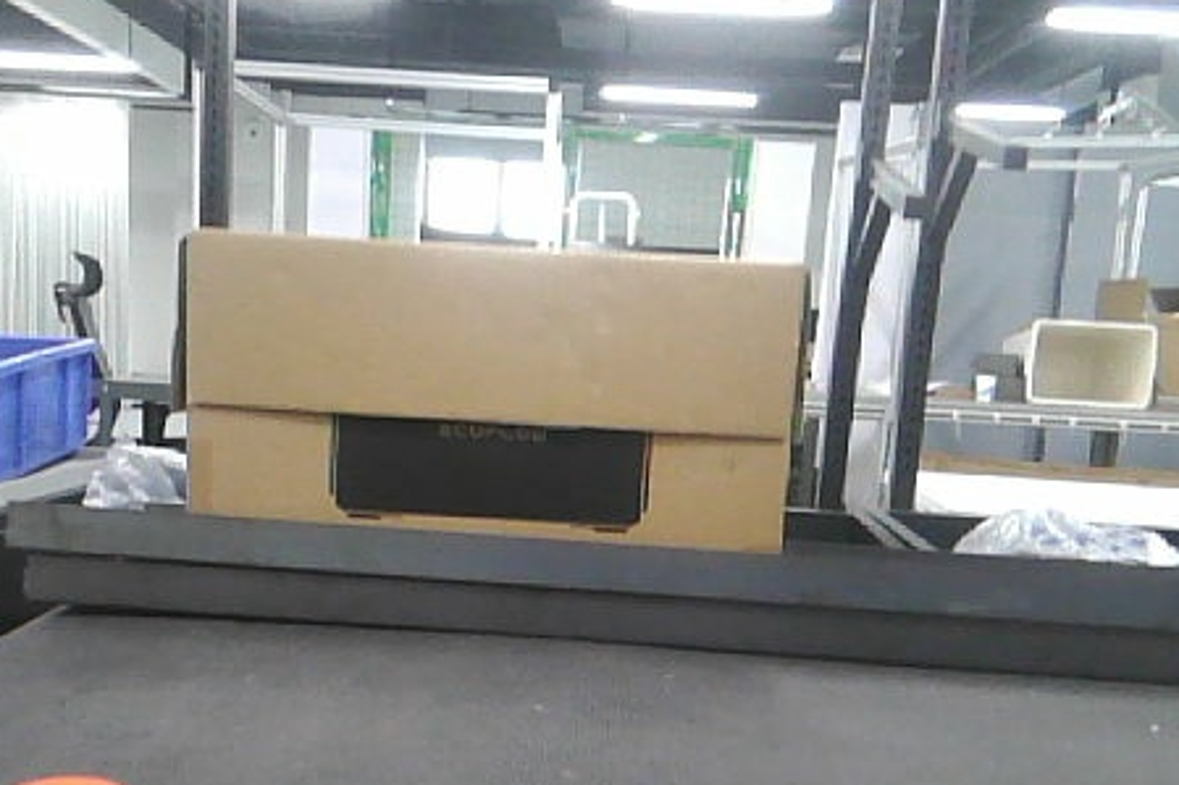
- Give me the longest visible dimension of the cardboard box @ (408, 384). Tell me briefly.
- About 17.3 inches.
- Width of the cardboard box @ (408, 384) greater than 20 inches? Write 1 for yes and 0 for no.
- 0
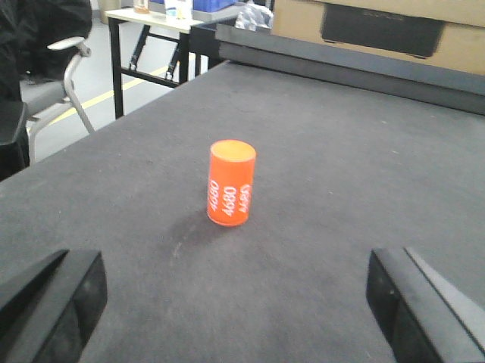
- Give me the longest visible dimension of the orange cylinder. Tell me briefly.
- About 3.5 inches.
- Width of the orange cylinder greater than 1 inch? Write 1 for yes and 0 for no.
- 1
